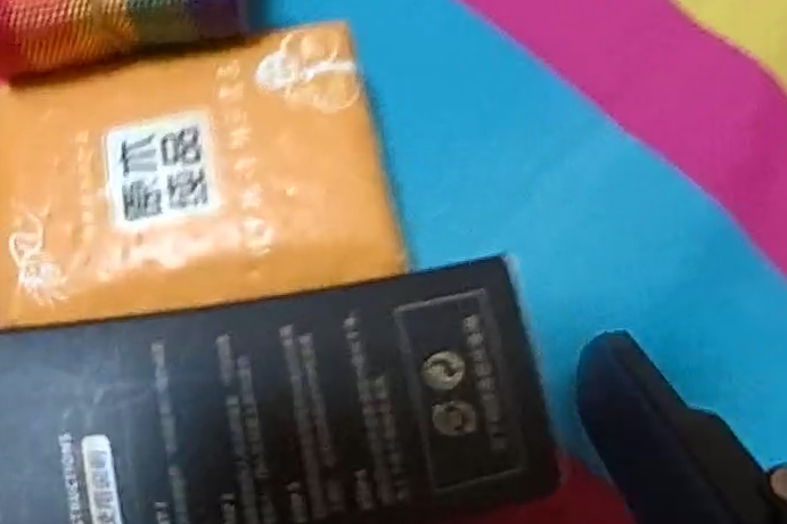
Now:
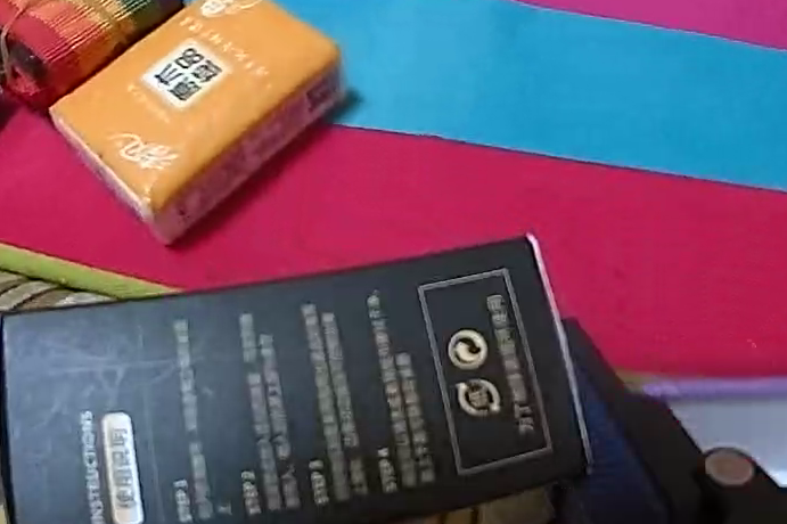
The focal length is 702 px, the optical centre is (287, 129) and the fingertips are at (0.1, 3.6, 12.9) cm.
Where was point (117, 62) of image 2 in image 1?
[98, 79]
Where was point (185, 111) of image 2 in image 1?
[118, 235]
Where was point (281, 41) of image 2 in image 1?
[323, 202]
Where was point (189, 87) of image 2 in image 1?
[148, 199]
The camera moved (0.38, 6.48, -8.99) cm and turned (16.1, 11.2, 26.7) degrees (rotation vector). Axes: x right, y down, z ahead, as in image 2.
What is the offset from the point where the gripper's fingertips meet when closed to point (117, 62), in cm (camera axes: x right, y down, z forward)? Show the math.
Same point in image 1: (98, 79)
Lens distortion: small
Without the rotation = (98, 79) rotated by (-16.1, -11.2, -26.7) degrees = (-20, 413)
Disparity in y = 413 - 62 = 351 px
Pixels from centre = 413 - 129 = 284 px
Depth = (focal length * move down - pixels from centre * move ahead) / disparity = (702 * 6.48 - 284 * (-8.99)) / 351 = (4548.96 - (-2553.16)) / 351 = 7102.12 / 351 = 20.2 cm
Right of the camera = (x - centre x) * depth / focal length = (117 - 287) * 20.2 / 702 = -4.9 cm
Down from the camera = (y - centre y) * depth / focal length = (62 - 129) * 20.2 / 702 = -1.9 cm
From the fingertips = (right, down, depth) - fingertips = (-4.9, -1.9, 20.2) - (0.1, 3.6, 12.9) = (-5.0, -5.5, 7.3) cm
Would the fingertips close on that exact spot? no
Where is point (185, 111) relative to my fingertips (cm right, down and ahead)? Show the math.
Same point in image 1: (118, 235)
Lens distortion: small
Without the rotation = (118, 235) rotated by (-16.1, -11.2, -26.7) degrees = (71, 574)
Disparity in y = 574 - 111 = 463 px
Pixels from centre = 574 - 129 = 445 px
Depth = (focal length * move down - pixels from centre * move ahead) / disparity = (702 * 6.48 - 445 * (-8.99)) / 463 = (4548.96 - (-4000.55)) / 463 = 8549.51 / 463 = 18.5 cm
Right of the camera = (x - centre x) * depth / focal length = (185 - 287) * 18.5 / 702 = -2.7 cm
Down from the camera = (y - centre y) * depth / focal length = (111 - 129) * 18.5 / 702 = -0.5 cm
From the fingertips = (right, down, depth) - fingertips = (-2.7, -0.5, 18.5) - (0.1, 3.6, 12.9) = (-2.8, -4.1, 5.6) cm
Would the fingertips close on that exact spot? no
